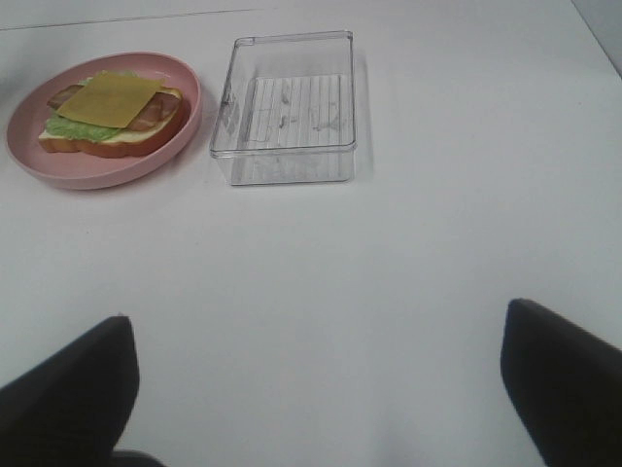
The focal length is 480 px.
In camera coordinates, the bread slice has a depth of 486 mm.
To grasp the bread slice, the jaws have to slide left.
